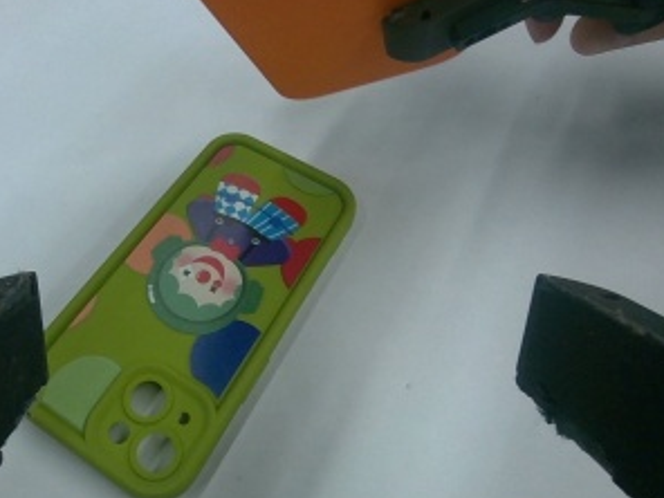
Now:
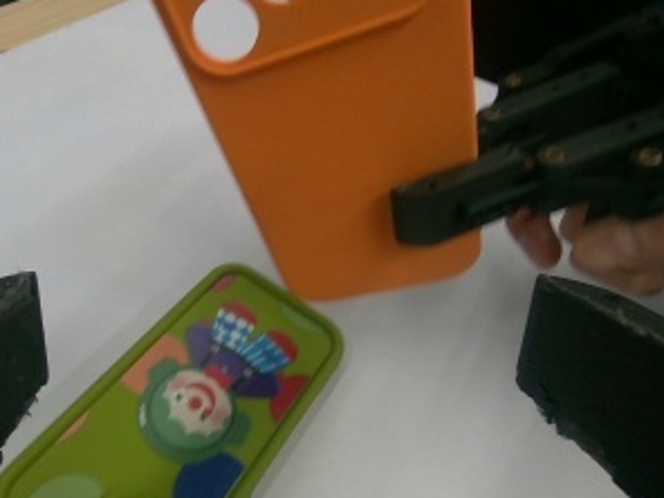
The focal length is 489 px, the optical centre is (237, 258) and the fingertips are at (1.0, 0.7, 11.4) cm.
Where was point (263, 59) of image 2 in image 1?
out of view
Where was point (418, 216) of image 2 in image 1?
[410, 38]
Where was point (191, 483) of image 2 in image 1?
[208, 352]
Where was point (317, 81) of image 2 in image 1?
out of view
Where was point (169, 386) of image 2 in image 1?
[175, 264]
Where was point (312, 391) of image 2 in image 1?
[325, 253]
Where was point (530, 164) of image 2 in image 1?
out of view
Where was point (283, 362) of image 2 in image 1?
[292, 227]
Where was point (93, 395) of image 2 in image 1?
[99, 280]
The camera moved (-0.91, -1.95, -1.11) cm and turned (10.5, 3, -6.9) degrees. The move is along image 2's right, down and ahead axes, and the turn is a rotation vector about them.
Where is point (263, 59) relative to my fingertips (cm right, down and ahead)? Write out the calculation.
Same point in image 1: out of view, so can't triangulate
Depth ≈ 12.7 cm
Right of the camera = (x − centre x) × depth / focal length = (263 − 237) × 12.7 / 489 = 0.7 cm
Down from the camera = (y − centre y) × depth / focal length = (59 − 258) × 12.7 / 489 = -5.2 cm
Offset = (right, down, depth) − fingertips = (0.7, -5.2, 12.7) − (1.0, 0.7, 11.4) = (-0.3, -5.9, 1.3) cm
If I closed now, would that point be between the fingertips? no
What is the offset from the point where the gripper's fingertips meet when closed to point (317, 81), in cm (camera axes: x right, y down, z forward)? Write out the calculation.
Same point in image 1: out of view, so can't triangulate
Depth ≈ 13.1 cm
Right of the camera = (x − centre x) × depth / focal length = (317 − 237) × 13.1 / 489 = 2.1 cm
Down from the camera = (y − centre y) × depth / focal length = (81 − 258) × 13.1 / 489 = -4.7 cm
Offset = (right, down, depth) − fingertips = (2.1, -4.7, 13.1) − (1.0, 0.7, 11.4) = (1.1, -5.4, 1.7) cm
If I closed now, would that point be between the fingertips? no
